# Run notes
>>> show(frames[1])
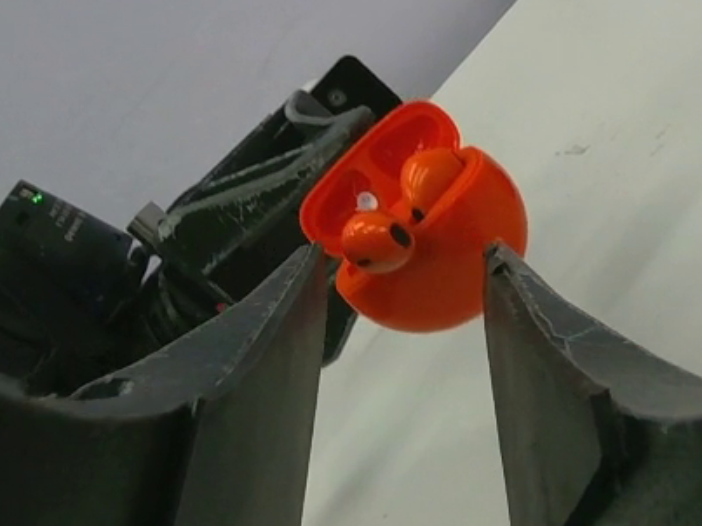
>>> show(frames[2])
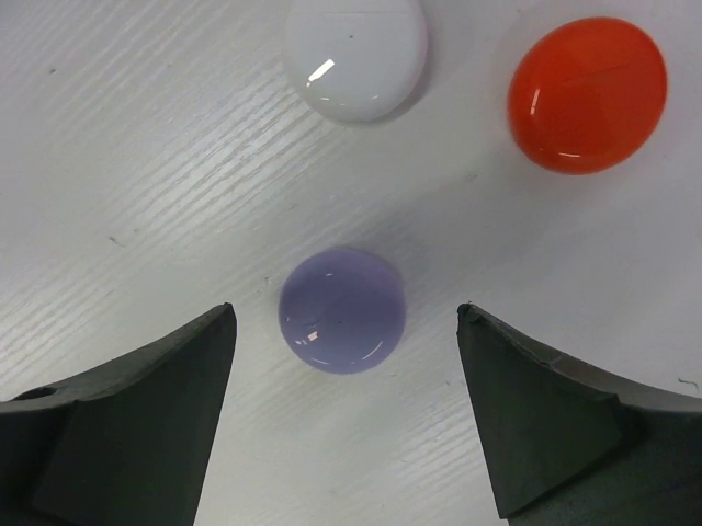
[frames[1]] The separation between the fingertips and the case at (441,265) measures 9 mm.
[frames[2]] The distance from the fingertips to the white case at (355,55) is 86 mm.
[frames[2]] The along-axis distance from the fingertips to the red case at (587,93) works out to 45 mm.
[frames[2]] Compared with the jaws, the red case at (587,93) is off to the right.
